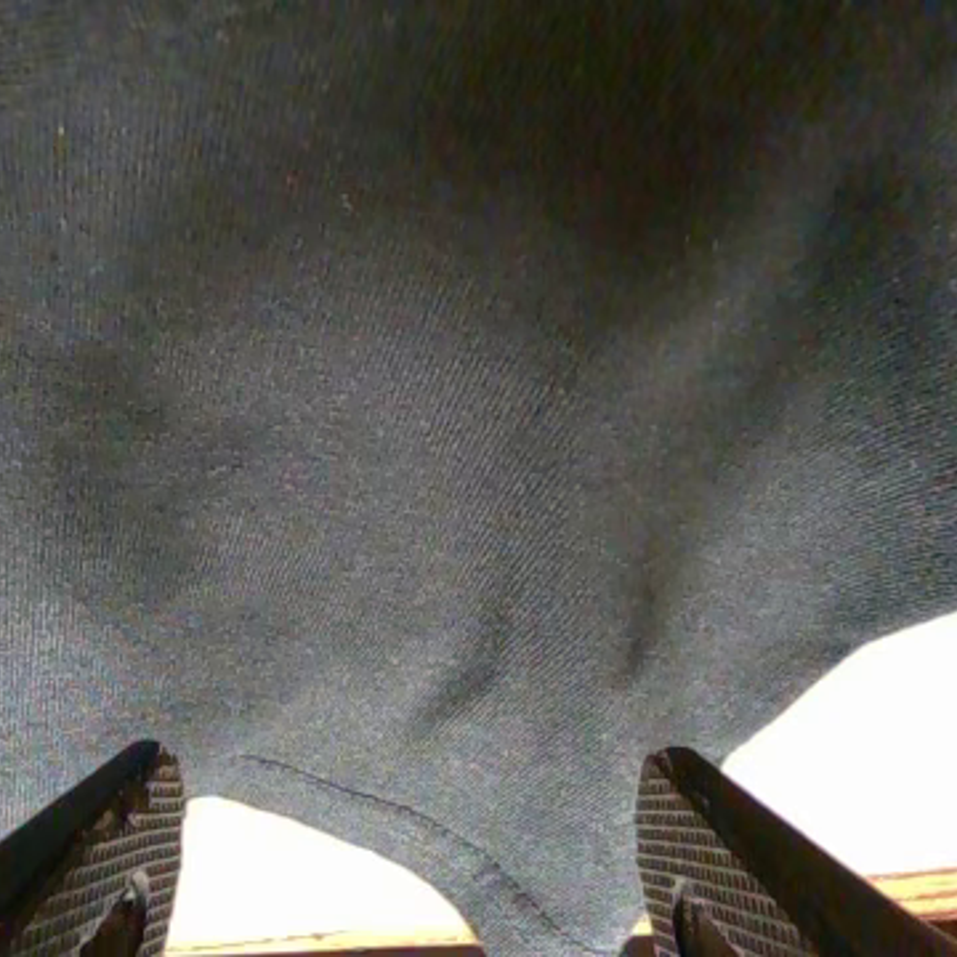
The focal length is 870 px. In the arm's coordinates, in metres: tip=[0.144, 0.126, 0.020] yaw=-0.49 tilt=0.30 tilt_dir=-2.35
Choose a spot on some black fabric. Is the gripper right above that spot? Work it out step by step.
Black fabric: pixel (346, 394)
Spot straight below the gripper: (426, 587)
Error right in the picture ≈ -0.010 m
Error up in the picture ≈ 0.030 m
Picture right, in the arm's axes = (cos(yaw), sin(yaw)) = (cos(-0.49), sin(-0.49)) = (0.882, -0.471)
Picture up, in the arm's axes = (-sin(yaw), cos(yaw)) = (0.471, 0.882)
Move = error right × picture right + error up × picture up = -0.010 × (0.882, -0.471) + 0.030 × (0.471, 0.882) = (0.005, 0.031) m
New position = tip + move = (0.144, 0.126) + (0.005, 0.031) = (0.149, 0.157) m
Length of the move = √(0.005² + 0.031²) = 0.031 m
Lined up (within 0.02 m)? 0.031 ≥ 0.02, so no
